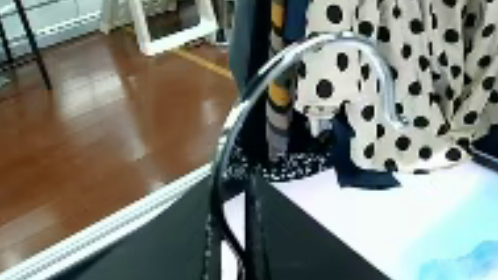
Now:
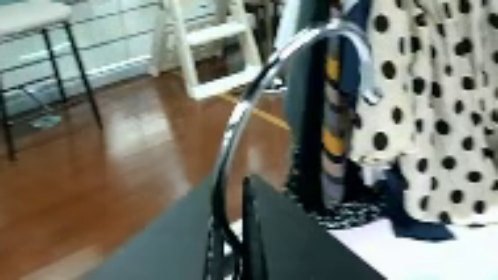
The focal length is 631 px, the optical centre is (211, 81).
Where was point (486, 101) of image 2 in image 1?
[434, 44]
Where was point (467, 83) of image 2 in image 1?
[415, 25]
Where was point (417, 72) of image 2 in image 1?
[364, 16]
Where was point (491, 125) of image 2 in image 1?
[439, 69]
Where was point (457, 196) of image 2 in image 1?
[403, 143]
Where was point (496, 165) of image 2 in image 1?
[443, 109]
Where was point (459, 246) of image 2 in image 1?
[407, 195]
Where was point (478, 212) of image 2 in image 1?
[423, 158]
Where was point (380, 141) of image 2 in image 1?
[325, 89]
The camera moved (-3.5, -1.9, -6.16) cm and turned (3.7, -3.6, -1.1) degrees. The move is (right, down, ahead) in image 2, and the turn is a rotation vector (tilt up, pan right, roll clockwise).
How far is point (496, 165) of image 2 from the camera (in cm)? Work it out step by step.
In image 1: (443, 109)
Lens distortion: small
Corrected for the turn = (443, 109) rotated by (-3.7, 3.6, 1.1) degrees = (490, 156)
Disparity in y = 156 − 165 = -9 px, too small to triangulate
Estimated depth ≈ 109.8 cm
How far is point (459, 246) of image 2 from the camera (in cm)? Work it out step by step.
In image 1: (407, 195)
Lens distortion: small
Corrected for the turn = (407, 195) rotated by (-3.7, 3.6, 1.1) degrees = (452, 245)
Disparity in x = 452 − 459 = -7 px, too small to triangulate
Estimated depth ≈ 101.8 cm
